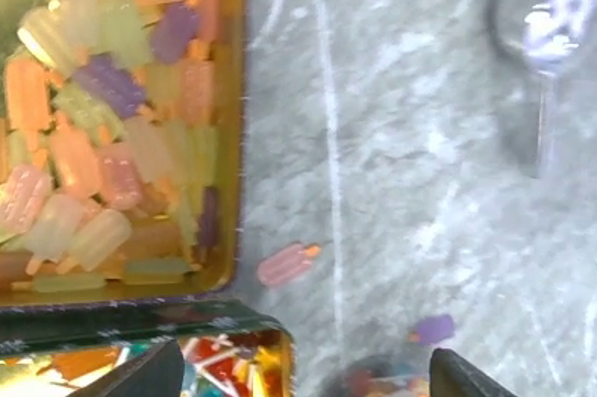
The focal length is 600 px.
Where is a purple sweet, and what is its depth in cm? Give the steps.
Location: (175, 31)
Opposite edges: (159, 60), (188, 7)
Size in pixels = sqrt((188 - 159)**2 + (60 - 7)**2) = 60 px
Real size ~ 2.6 cm
Distance = focal length * real size / size in pixels = 600 * 2.6 / 60 = 26.0 cm
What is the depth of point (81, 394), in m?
0.107
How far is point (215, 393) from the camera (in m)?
0.294
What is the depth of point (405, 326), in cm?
36.3
